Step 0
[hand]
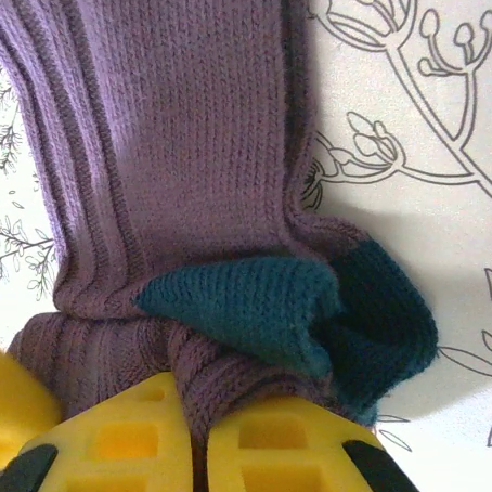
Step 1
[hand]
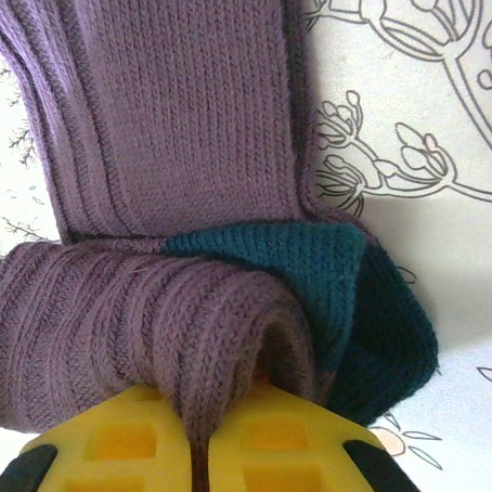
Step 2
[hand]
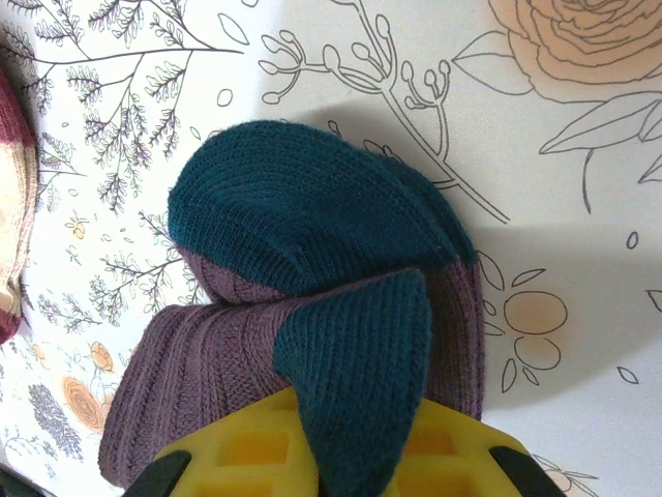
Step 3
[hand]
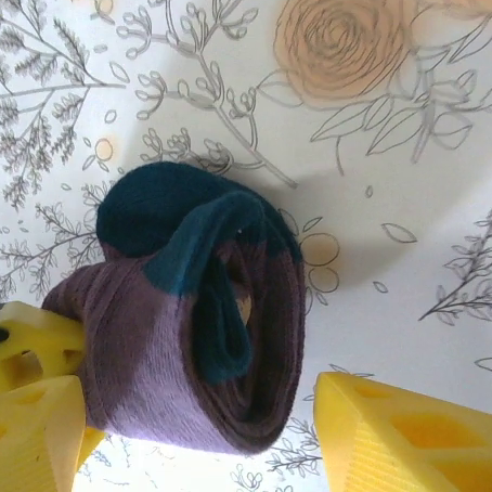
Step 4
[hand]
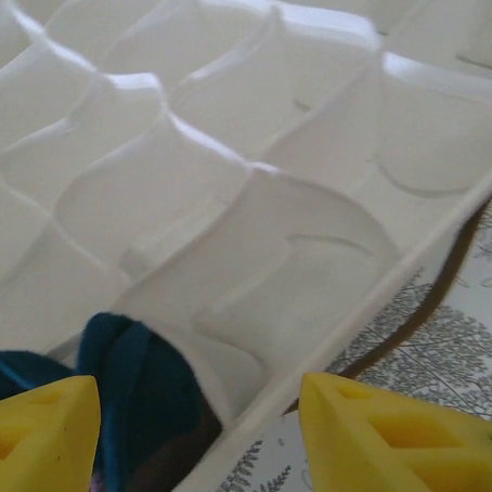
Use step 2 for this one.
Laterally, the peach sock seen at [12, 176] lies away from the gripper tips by 0.132 meters to the left.
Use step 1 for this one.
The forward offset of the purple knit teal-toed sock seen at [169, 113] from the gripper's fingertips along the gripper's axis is 0.018 meters.
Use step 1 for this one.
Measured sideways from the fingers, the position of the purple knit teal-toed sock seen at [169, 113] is 0.006 meters to the left.
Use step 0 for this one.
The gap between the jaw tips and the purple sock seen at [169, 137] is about 0.056 meters.
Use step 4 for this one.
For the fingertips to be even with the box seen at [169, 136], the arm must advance 0.133 meters.
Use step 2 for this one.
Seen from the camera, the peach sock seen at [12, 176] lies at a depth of 0.163 meters.
